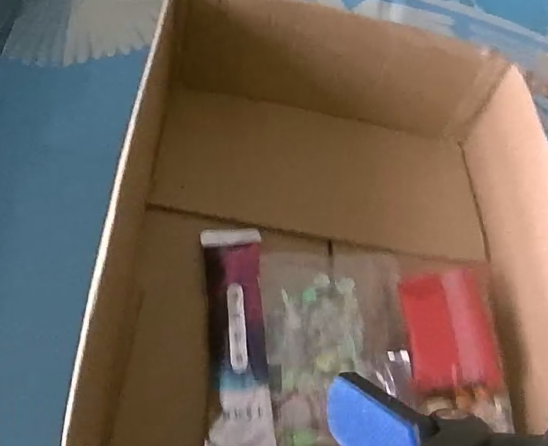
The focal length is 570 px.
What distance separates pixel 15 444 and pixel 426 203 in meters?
0.352

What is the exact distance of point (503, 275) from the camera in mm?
414

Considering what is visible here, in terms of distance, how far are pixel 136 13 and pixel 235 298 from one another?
340 mm

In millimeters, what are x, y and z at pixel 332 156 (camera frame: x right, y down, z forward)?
(48, -54, 463)

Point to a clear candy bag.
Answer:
[316, 338]

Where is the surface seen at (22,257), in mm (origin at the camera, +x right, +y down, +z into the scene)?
(-178, 24, 379)

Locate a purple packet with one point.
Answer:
(234, 323)

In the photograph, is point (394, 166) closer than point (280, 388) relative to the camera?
No

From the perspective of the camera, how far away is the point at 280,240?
406 millimetres

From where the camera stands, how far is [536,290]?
36.8cm

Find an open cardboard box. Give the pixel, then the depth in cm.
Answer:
(116,224), 27.1 cm

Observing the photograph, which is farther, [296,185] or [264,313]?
[296,185]

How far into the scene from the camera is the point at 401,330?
36.6 cm

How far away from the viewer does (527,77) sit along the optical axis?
2.094 feet

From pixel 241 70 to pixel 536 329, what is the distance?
0.984 feet

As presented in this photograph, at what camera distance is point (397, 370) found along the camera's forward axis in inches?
13.73

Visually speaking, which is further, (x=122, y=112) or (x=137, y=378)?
(x=122, y=112)

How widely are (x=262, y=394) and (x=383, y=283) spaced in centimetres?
12.1

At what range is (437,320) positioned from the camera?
354mm

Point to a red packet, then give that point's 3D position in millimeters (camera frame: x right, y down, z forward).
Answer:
(444, 332), at (111, 67, 348)

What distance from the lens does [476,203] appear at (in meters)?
0.470
